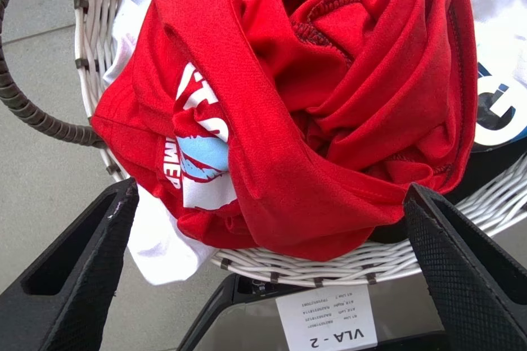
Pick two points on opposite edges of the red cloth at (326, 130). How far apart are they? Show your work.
Physical size ≈ 24.4 cm
Edges: (94, 130), (474, 130)
Size in pixels = 474 - 94 = 380 px
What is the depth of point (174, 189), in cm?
24.6
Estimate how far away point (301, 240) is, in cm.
21.4
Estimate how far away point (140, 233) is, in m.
0.285
